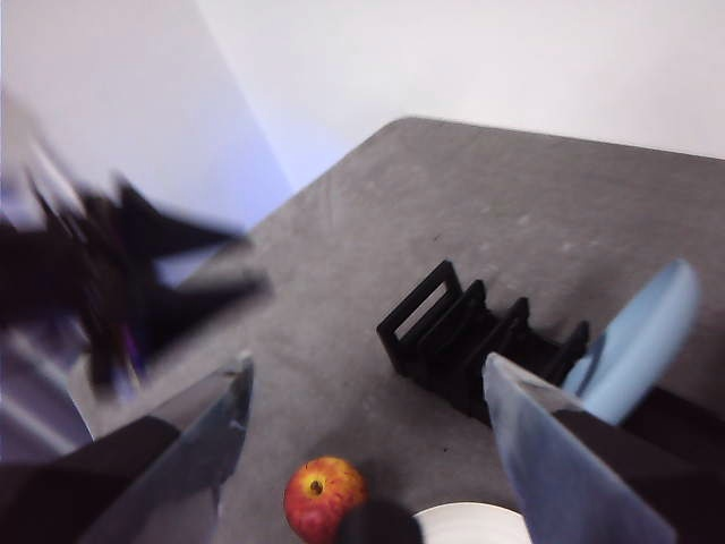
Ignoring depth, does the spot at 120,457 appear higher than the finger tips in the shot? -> no
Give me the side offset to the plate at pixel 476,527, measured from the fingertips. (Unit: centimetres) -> 8.7 right
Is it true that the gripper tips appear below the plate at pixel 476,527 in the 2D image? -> no
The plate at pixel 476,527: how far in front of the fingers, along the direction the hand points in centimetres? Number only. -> 20.1
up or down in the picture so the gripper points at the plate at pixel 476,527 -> down
